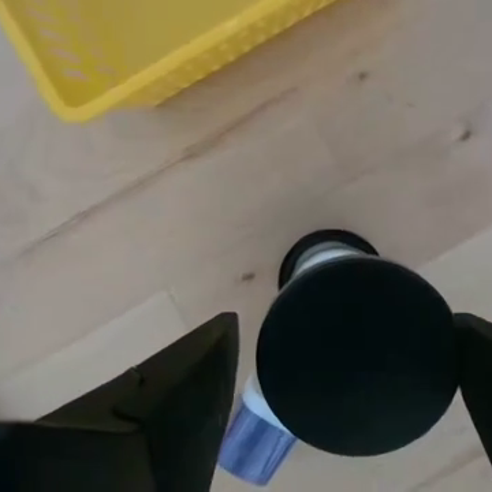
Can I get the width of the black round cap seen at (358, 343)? Around 0.04m
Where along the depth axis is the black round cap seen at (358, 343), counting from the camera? Around 0.09m
